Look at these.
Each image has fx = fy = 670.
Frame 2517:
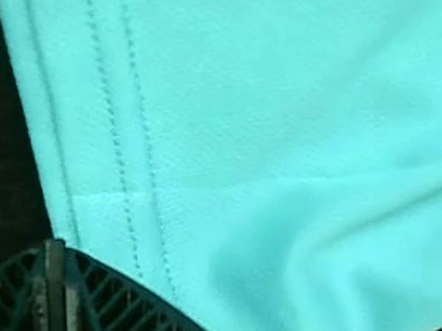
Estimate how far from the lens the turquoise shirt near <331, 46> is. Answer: Maybe 14.3 cm.
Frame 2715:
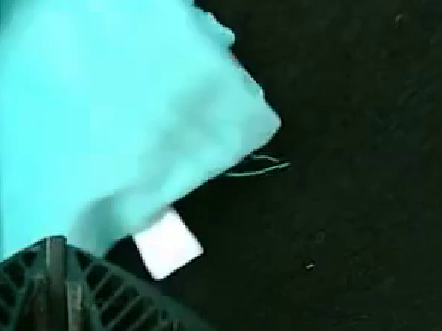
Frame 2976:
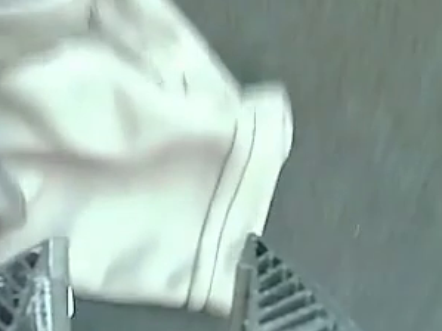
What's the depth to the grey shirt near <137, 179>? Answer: It's 20.3 cm away.
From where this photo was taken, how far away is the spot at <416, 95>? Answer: The spot at <416, 95> sits about 21.1 cm away.
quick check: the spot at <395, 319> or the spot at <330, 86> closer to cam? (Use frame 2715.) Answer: The spot at <330, 86> is closer.
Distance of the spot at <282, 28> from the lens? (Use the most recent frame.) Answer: About 19.7 cm.
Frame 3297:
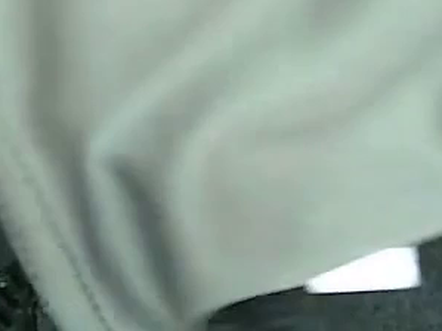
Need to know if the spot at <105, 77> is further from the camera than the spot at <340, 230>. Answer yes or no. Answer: No.
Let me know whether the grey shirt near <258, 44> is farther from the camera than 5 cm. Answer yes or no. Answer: Yes.
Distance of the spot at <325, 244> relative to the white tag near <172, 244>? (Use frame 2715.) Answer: I'd say 4.2 cm.
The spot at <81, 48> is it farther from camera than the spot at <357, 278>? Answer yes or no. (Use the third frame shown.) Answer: No.
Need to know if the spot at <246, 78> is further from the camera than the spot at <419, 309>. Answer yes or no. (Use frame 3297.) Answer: No.
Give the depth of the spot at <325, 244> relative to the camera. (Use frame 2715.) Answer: That's 18.9 cm.
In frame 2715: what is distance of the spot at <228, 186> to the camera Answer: 17.8 cm, roughly.
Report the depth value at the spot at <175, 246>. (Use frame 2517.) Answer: Close to 15.2 cm.
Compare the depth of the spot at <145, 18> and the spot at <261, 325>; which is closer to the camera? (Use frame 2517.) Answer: It looks like the spot at <145, 18> is nearer.
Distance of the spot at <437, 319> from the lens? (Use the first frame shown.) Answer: I'd estimate 16.8 cm.
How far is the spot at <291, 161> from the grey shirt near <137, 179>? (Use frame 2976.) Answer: Roughly 4.8 cm.
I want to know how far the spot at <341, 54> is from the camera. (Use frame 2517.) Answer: The depth is 14.4 cm.
